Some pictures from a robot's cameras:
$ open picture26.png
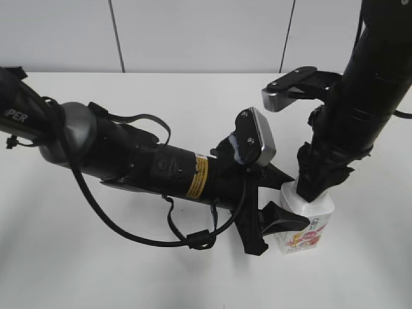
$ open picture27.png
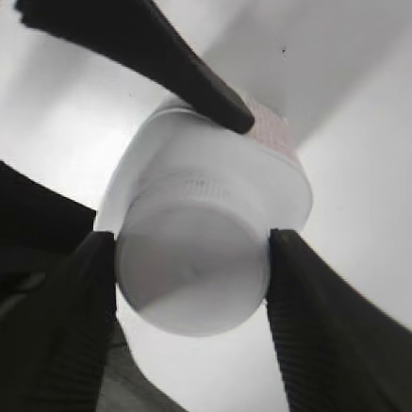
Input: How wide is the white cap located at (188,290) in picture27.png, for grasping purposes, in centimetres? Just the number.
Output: 3.6
